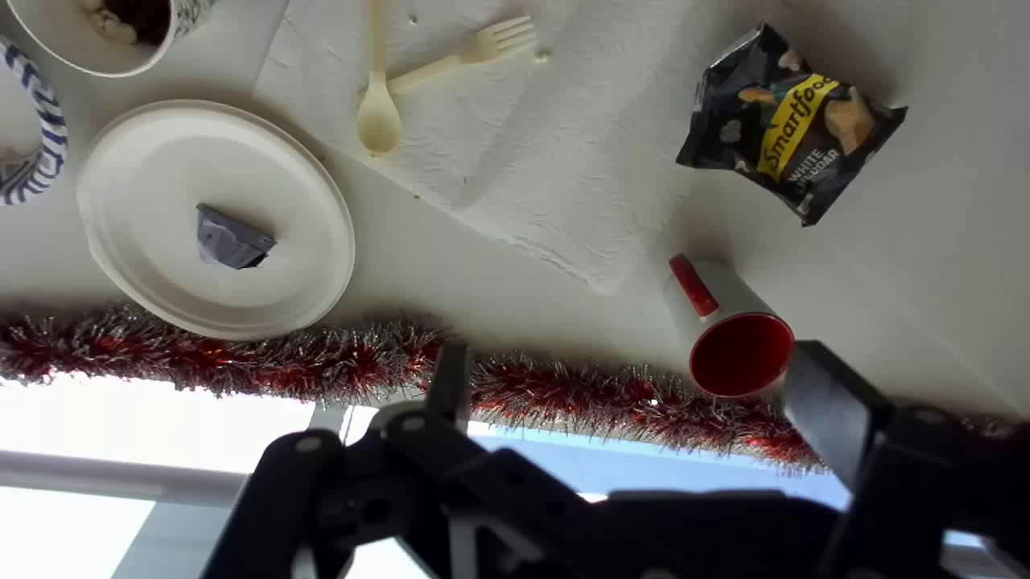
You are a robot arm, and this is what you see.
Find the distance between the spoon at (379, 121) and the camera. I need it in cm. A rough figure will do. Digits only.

48

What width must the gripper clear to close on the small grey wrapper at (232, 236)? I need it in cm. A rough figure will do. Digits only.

4

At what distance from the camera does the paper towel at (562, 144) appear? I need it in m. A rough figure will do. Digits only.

0.50

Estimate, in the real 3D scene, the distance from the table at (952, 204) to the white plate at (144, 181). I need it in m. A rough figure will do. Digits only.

0.72

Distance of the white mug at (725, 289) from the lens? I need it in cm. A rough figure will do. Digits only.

51

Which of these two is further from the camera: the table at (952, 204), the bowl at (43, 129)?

table

